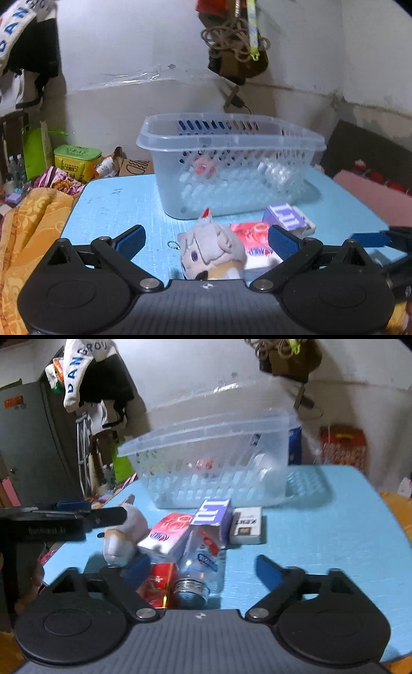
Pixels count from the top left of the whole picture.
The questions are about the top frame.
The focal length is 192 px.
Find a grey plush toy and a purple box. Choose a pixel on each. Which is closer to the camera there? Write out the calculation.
Grey plush toy: pixel (211, 248), depth ~ 15.4 cm
Purple box: pixel (289, 221), depth ~ 21.9 cm
Comparison: 15.4 < 21.9
Closer: grey plush toy
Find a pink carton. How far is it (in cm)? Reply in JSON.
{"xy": [257, 242], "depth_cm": 20.4}
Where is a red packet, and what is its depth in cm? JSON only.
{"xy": [204, 168], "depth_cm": 23.5}
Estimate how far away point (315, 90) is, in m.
0.99
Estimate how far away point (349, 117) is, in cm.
100.2
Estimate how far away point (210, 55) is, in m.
0.69
